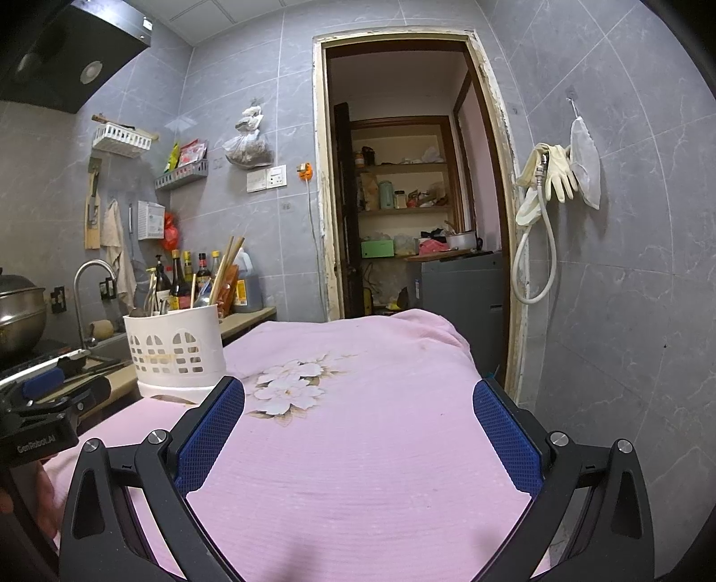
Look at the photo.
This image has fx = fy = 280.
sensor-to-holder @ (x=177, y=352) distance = 30.9 cm
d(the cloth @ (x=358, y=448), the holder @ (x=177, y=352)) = 26.3 cm
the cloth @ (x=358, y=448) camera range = 22.9 cm
